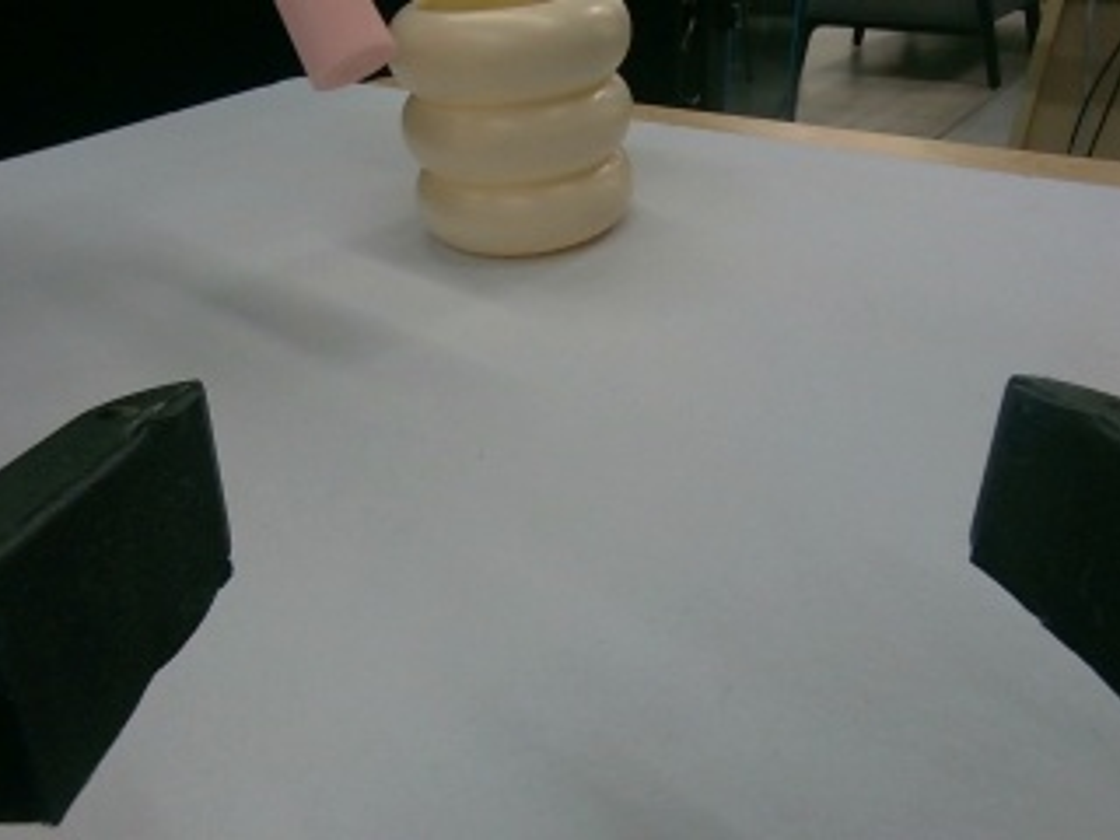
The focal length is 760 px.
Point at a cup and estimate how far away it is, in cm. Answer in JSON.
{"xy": [516, 120], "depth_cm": 30.1}
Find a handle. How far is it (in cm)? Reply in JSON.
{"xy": [334, 40], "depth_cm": 24.4}
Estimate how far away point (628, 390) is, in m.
0.249
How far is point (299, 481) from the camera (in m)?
0.227
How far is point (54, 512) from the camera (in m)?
0.063
